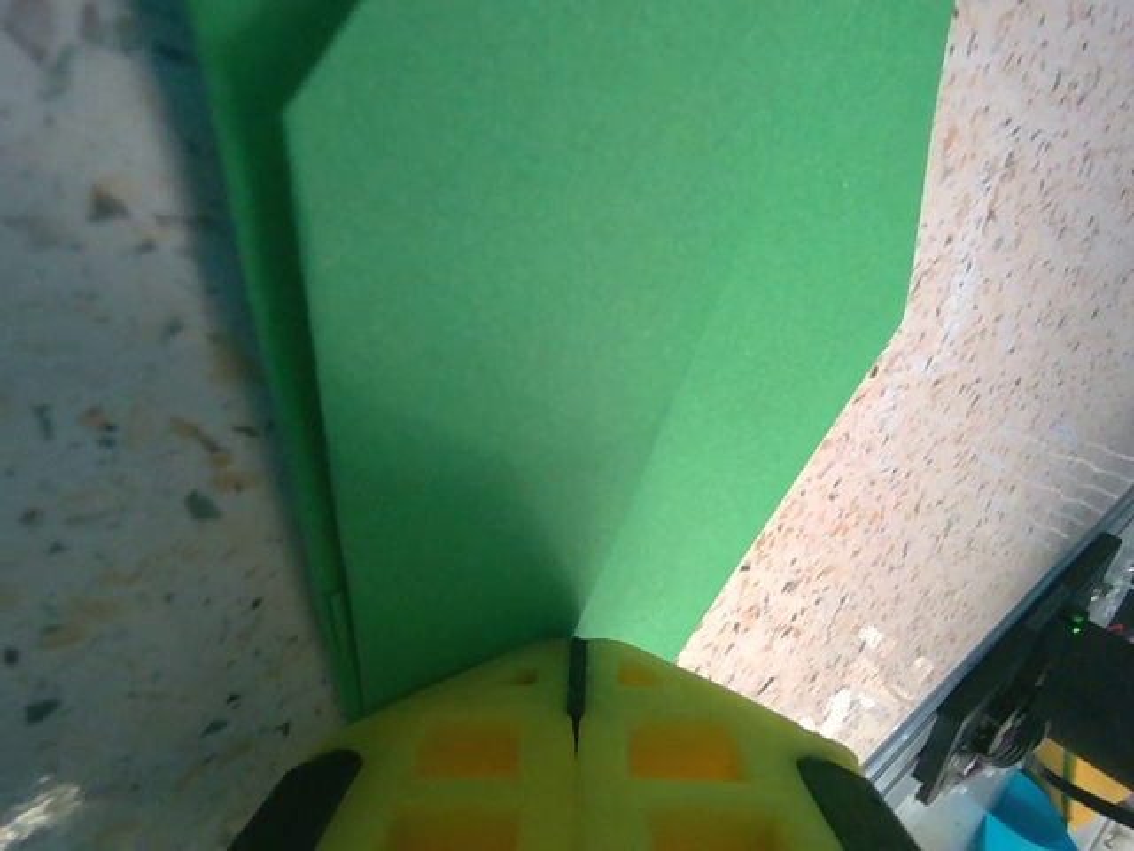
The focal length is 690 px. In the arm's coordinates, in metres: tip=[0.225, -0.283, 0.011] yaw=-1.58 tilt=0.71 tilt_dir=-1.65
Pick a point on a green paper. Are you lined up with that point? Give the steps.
Green paper: at (608, 231)
Going straight down, the gripper lands at: (563, 665)
Offset right in the image ~ 0.005 m
Offset up in the image ~ 0.059 m
Image right, in the arm's axes = (cos(yaw), sin(yaw)) = (cos(-1.58), sin(-1.58)) = (-0.009, -1.000)
Image up, in the arm's axes = (-sin(yaw), cos(yaw)) = (1.000, -0.009)
Move = offset right * image right + offset up * image up = 0.005 * (-0.009, -1.000) + 0.059 * (1.000, -0.009) = (0.059, -0.006) m
New position = tip + move = (0.225, -0.283) + (0.059, -0.006) = (0.284, -0.289) m
Distance to move = sqrt(0.059**2 + (-0.006)**2) = 0.059 m
Lined up (within 0.02 m)? 0.059 >= 0.02, so no
